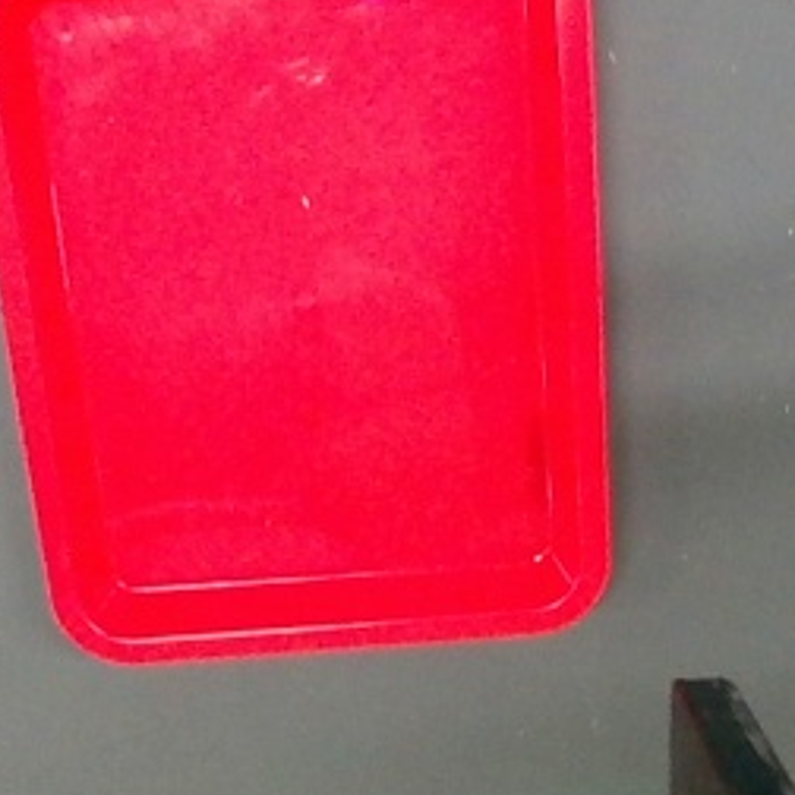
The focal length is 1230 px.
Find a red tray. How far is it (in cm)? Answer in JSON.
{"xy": [291, 153], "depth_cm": 54.7}
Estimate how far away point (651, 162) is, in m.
0.55
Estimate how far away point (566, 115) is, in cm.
52.3
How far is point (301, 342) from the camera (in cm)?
57.0
